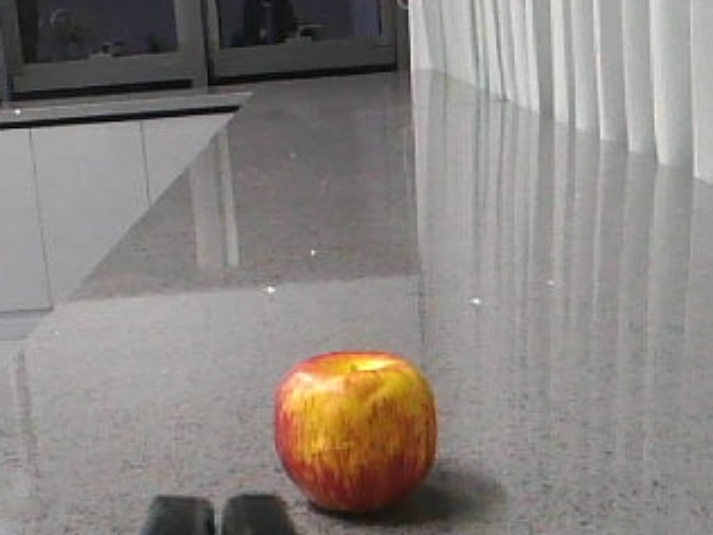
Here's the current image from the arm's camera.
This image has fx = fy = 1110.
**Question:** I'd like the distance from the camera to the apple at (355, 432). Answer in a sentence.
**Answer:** I'd say 18.4 inches.

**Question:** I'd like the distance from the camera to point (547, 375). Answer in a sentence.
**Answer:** I'd say 26.5 inches.

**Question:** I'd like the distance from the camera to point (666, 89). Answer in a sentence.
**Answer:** I'd say 57.3 inches.

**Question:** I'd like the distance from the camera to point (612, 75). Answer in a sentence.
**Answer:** I'd say 68.0 inches.

